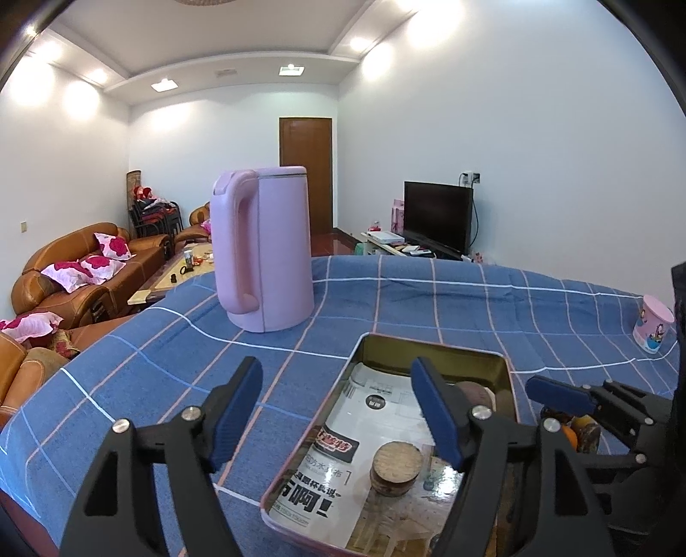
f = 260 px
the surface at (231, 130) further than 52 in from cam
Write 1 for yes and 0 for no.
1

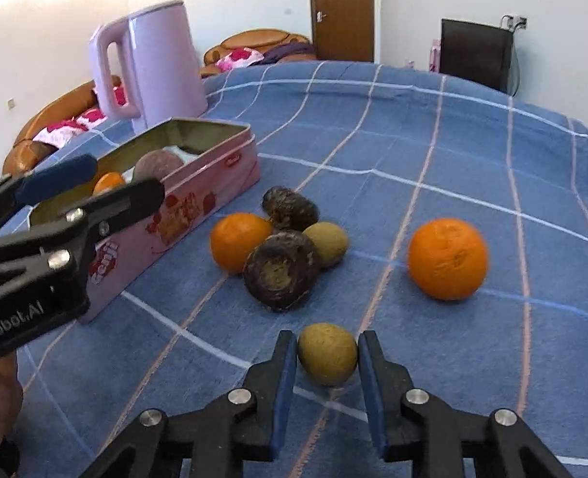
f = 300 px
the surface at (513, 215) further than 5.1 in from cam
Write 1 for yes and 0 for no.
1

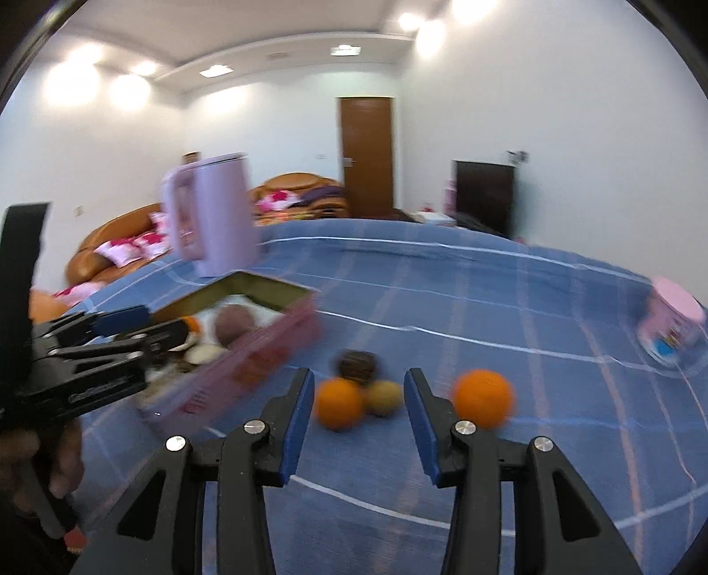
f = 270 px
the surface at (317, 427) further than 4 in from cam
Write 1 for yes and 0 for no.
1

